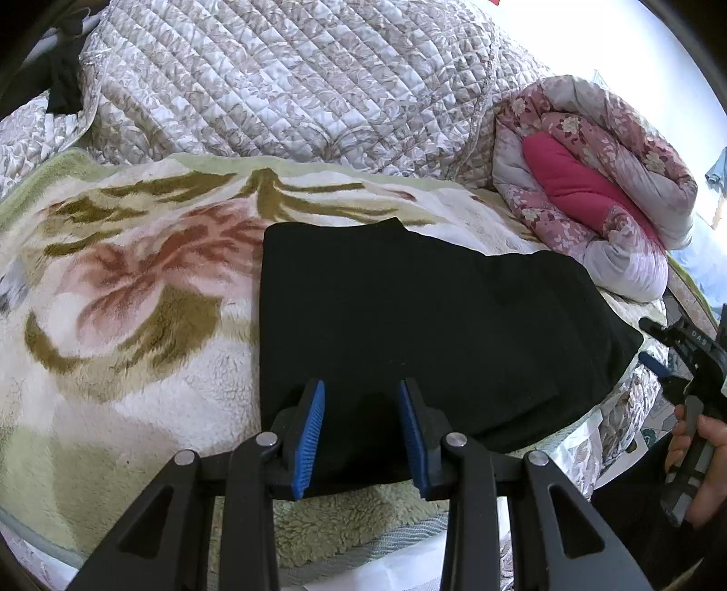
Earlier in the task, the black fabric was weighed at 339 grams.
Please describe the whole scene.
A piece of black fabric lies on a fluffy cream blanket with a flower pattern. Behind it are a shiny quilted cover and a bundled floral quilt with a bright pink part. A black gripper is at the bottom of the view, and a hand holding another black device is at the right edge.
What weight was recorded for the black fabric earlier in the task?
The recorded weight was 339 grams.
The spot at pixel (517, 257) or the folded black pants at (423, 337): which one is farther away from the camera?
spot at pixel (517, 257)
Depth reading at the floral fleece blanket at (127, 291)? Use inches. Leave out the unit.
6.2
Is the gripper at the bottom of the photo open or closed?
It is open.
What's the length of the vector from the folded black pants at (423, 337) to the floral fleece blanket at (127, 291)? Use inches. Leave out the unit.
8.5
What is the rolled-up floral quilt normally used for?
It is normally used to keep a person warm in bed.
